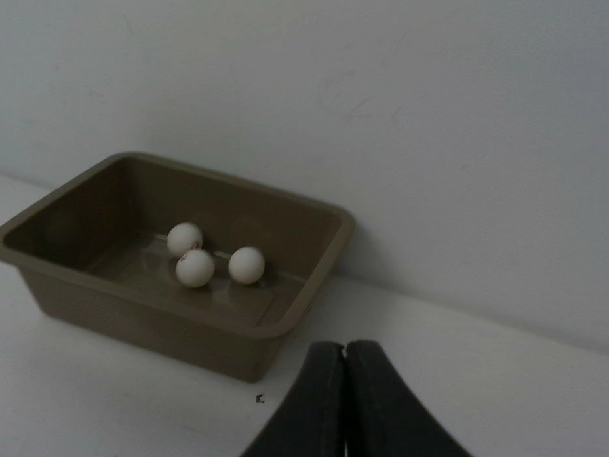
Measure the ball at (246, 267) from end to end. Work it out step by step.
Real size ≈ 4.2 cm
Endpoints: (246, 246), (246, 284)
Apparent size = 284 − 246 = 38 px
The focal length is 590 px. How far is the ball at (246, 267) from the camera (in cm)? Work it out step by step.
Distance from the camera = focal length × real size ÷ apparent size = 590 × 4.2 ÷ 38 = 65.2 cm
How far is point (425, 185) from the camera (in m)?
0.630
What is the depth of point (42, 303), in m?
0.589
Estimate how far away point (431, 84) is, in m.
0.572
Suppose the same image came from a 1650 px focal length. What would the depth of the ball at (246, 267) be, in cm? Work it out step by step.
Distance from the camera = focal length × real size ÷ apparent size = 1650 × 4.2 ÷ 38 = 182.4 cm
